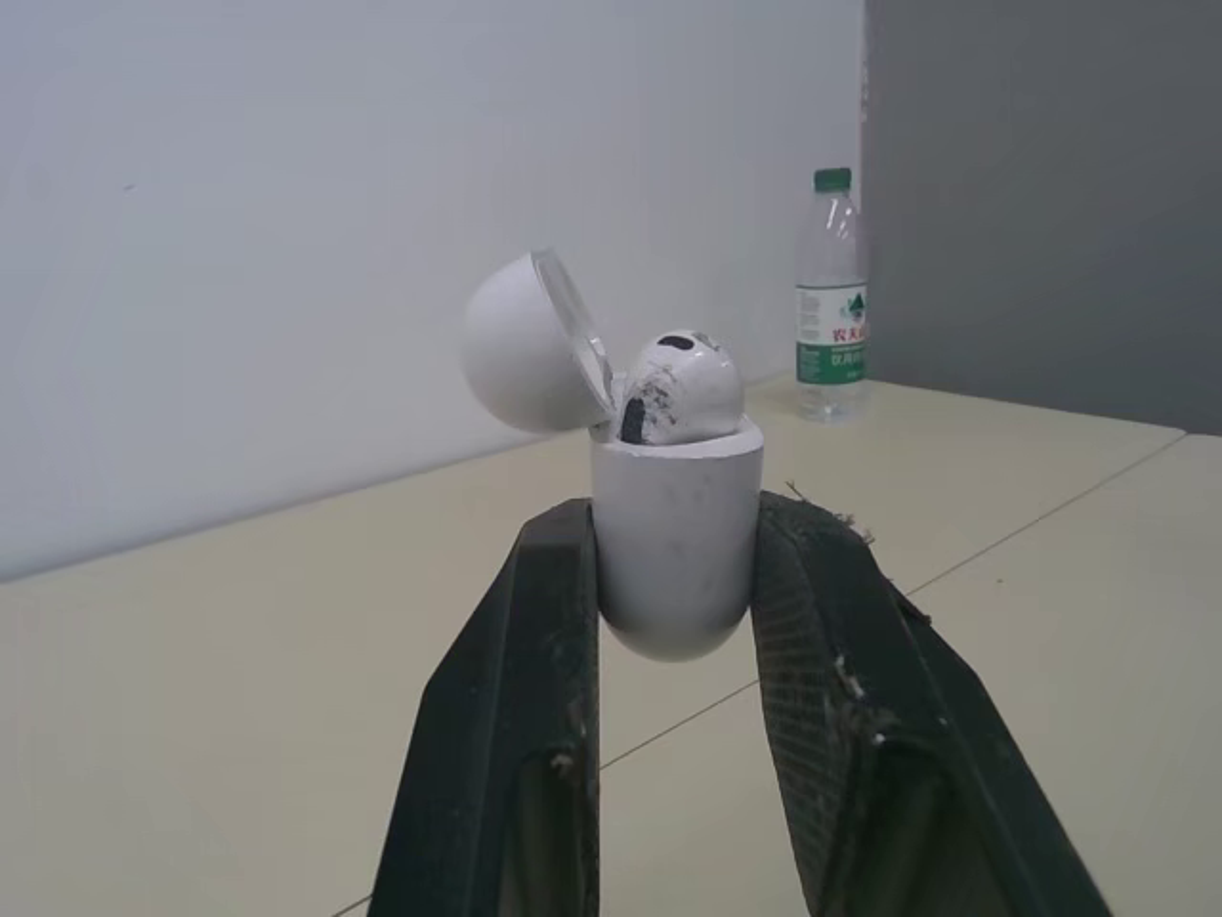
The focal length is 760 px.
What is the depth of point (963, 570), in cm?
42.8
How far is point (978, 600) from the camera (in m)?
0.395
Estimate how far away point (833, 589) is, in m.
0.073
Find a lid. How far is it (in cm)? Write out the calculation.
Pixel: (537, 367)
Edges: (495, 273), (564, 430)
Size in the image = √((564 - 495)² + (430 - 273)²) = 171 px
Physical size ≈ 1.9 cm
Depth = focal length · physical size / size in the image = 760 · 1.9 / 171 = 8.4 cm
